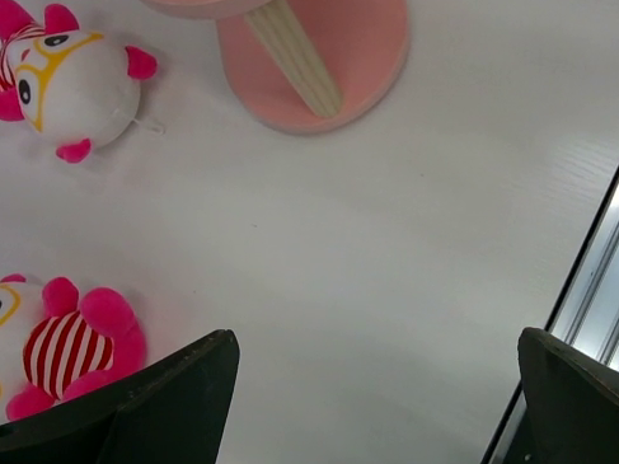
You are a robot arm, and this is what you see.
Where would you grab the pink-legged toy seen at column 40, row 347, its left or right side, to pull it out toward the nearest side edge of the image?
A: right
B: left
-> B
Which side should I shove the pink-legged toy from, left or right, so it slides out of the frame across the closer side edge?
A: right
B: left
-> A
